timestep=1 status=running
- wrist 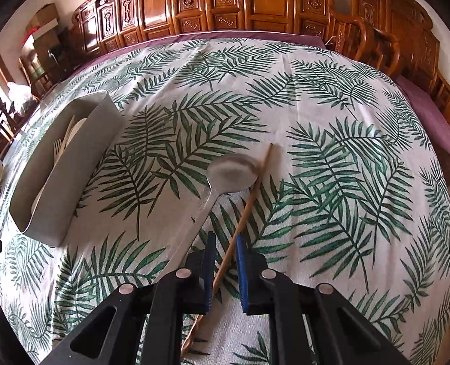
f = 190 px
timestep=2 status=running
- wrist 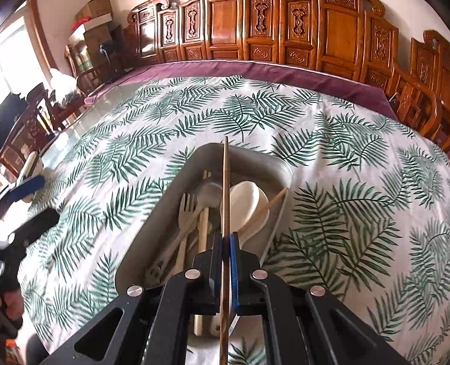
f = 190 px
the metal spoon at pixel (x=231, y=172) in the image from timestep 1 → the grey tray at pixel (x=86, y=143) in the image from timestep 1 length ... 17.1 cm.
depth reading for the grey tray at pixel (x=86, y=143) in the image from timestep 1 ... 16.7 cm.
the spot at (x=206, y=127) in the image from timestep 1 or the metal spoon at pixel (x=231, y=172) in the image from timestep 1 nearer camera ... The metal spoon at pixel (x=231, y=172) in the image from timestep 1.
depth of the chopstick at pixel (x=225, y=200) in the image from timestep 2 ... 14.4 cm.
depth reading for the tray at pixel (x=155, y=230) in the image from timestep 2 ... 18.7 cm.
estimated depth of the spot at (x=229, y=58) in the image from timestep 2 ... 100.9 cm.
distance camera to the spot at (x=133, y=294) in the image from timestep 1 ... 6.0 cm.
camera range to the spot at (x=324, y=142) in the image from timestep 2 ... 28.8 cm.
